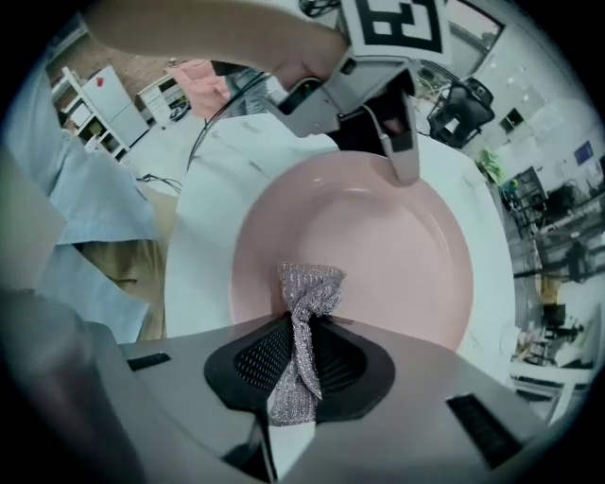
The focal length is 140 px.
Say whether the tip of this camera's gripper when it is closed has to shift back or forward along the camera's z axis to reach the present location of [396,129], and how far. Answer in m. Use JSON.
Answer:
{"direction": "back", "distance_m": 0.020}

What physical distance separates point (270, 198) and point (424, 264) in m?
0.188

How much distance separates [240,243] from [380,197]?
0.528ft

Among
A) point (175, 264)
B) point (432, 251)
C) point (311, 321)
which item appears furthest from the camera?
point (432, 251)

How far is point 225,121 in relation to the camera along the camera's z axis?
0.186m

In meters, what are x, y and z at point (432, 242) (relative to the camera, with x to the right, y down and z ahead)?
(0.165, -0.002, 0.145)

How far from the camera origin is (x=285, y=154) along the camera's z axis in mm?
168

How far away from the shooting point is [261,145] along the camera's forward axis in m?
0.172

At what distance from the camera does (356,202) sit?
0.153 m

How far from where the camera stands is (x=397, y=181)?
0.141 m

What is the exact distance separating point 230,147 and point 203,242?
0.142 meters

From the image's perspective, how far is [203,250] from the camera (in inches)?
5.01

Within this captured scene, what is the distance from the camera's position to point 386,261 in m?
0.141

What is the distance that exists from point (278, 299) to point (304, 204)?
95mm

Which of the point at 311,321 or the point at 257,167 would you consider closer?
the point at 311,321

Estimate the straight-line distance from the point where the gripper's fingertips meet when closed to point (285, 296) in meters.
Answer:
0.014

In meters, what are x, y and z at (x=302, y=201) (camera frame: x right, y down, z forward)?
(-0.001, -0.043, 0.139)

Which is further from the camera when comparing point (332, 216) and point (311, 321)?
point (332, 216)

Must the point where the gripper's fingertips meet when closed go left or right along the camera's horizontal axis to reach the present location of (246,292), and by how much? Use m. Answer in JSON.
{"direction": "left", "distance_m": 0.038}

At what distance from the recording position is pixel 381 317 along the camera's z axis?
0.125m

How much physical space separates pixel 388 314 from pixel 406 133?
170 mm

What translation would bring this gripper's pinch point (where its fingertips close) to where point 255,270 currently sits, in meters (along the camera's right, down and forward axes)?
(-0.033, -0.031, 0.008)

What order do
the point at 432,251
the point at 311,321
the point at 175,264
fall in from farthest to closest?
the point at 432,251 > the point at 175,264 > the point at 311,321

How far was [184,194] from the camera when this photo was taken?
14.4 cm

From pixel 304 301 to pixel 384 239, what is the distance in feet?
0.363

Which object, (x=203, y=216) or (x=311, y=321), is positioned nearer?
(x=311, y=321)

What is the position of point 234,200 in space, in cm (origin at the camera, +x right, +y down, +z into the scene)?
(-7.6, -4.8, 14.4)
